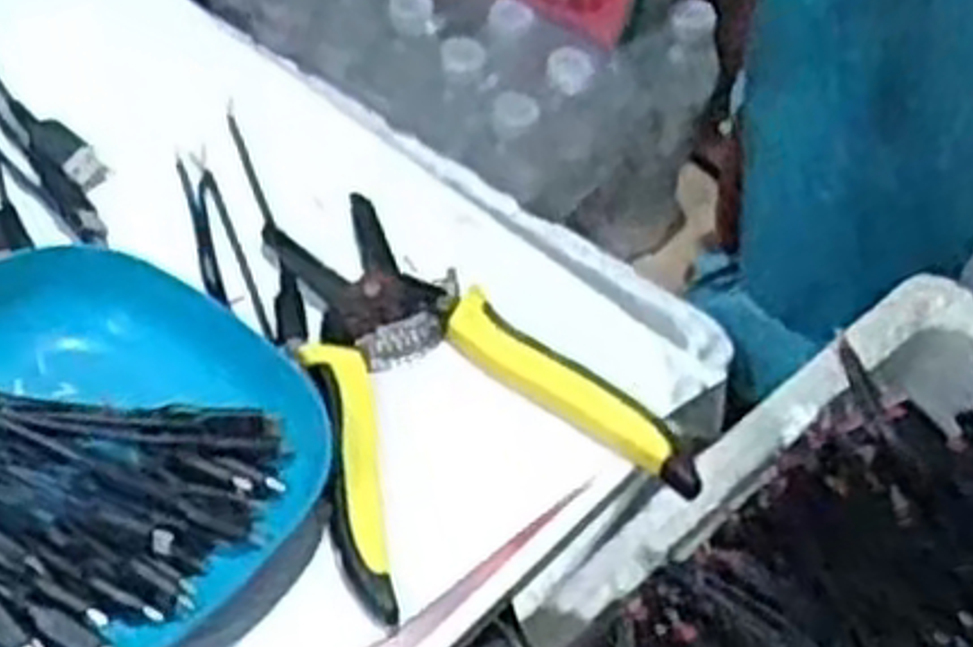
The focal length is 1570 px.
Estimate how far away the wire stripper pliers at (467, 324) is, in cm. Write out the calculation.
Opposite edges: (266, 220), (698, 491)
Physical size across the view ≈ 17.2 cm
Size in the image = sqrt((698 - 266)^2 + (491 - 220)^2) = 510 px
Depth = focal length * physical size / size in the image = 1570 * 17.2 / 510 = 52.9 cm
